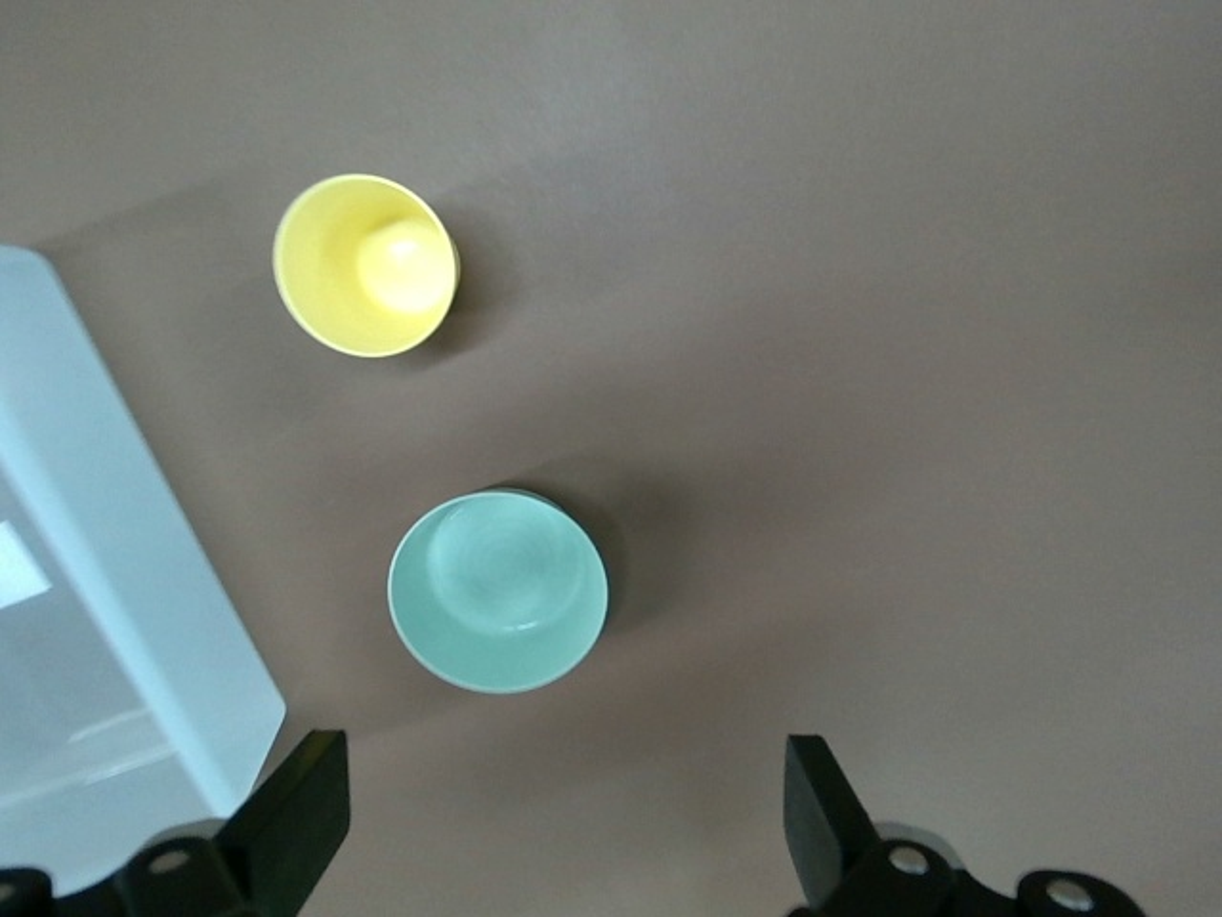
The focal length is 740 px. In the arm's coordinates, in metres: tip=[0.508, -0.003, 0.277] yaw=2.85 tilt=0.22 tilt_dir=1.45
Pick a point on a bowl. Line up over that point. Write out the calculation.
Bowl: at (363, 253)
Spot straight below the gripper: (579, 432)
Error right in the picture ≈ -0.108 m
Error up in the picture ≈ 0.102 m
Picture right, in the arm's axes = (cos(yaw), sin(yaw)) = (cos(2.85), sin(2.85)) = (-0.958, 0.287)
Picture up, in the arm's axes = (-sin(yaw), cos(yaw)) = (-0.287, -0.958)
Move = error right × picture right + error up × picture up = -0.108 × (-0.958, 0.287) + 0.102 × (-0.287, -0.958) = (0.074, -0.129) m
Goal = tip + move = (0.508, -0.003) + (0.074, -0.129) = (0.582, -0.132) m
Distance to move = √(0.074² + (-0.129)²) = 0.149 m
Already lined up (within 0.02 m)? 0.149 ≥ 0.02, so no
